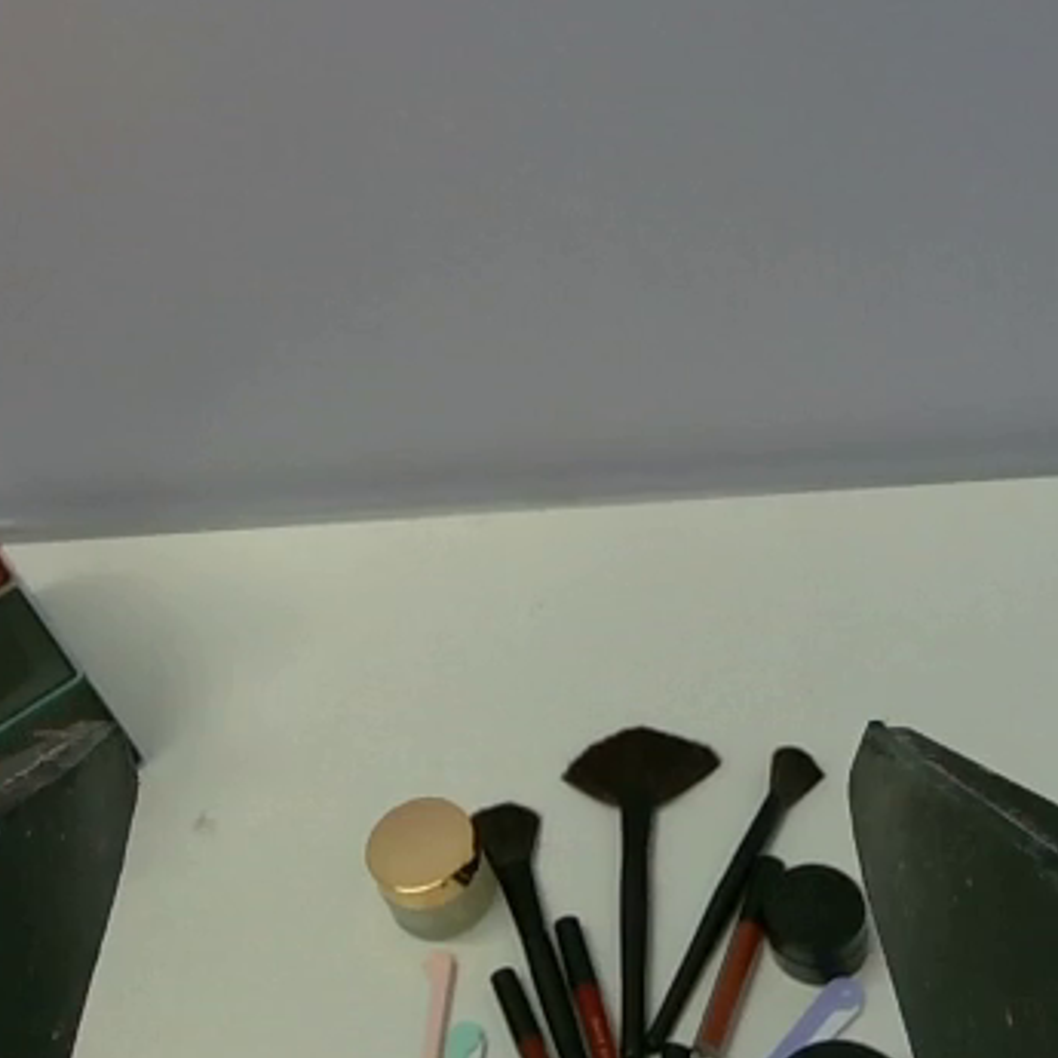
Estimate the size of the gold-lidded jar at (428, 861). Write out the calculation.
Real size ≈ 6.7 cm
Edge pixels: (402, 808), (462, 929)
Apparent size = √((462 − 402)² + (929 − 808)²) = 135 px
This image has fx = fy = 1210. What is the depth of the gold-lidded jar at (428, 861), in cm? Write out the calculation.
Depth = focal length × real size / apparent size = 1210 × 6.7 / 135 = 60.1 cm
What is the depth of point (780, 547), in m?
0.749
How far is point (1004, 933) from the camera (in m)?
0.104
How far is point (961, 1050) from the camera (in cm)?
11.4
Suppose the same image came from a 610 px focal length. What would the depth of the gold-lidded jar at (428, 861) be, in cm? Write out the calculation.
Depth = focal length × real size / apparent size = 610 × 6.7 / 135 = 30.3 cm
